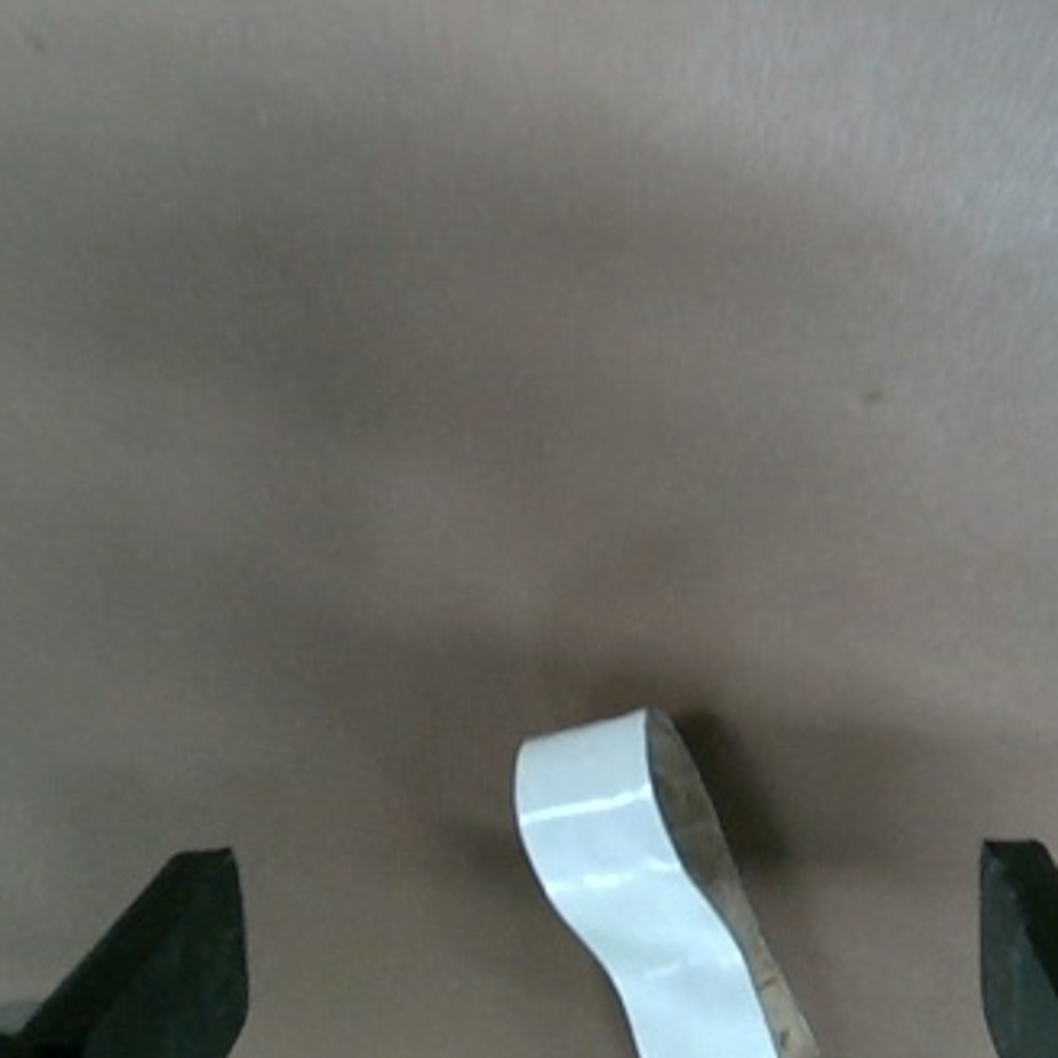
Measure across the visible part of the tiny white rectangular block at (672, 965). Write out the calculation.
Physical span ≈ 2.0 cm
Edge pixels: (616, 990), (758, 929)
Span in the image = sqrt((758 - 616)^2 + (990 - 929)^2) = 155 px
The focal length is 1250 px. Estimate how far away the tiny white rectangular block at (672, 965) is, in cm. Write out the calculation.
Depth = focal length * physical span / span in the image = 1250 * 2.0 / 155 = 16.1 cm
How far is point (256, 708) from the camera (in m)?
0.171
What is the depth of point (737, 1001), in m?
0.157
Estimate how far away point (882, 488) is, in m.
0.161
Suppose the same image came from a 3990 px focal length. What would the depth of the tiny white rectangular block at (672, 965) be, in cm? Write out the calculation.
Depth = focal length * physical span / span in the image = 3990 * 2.0 / 155 = 51.5 cm
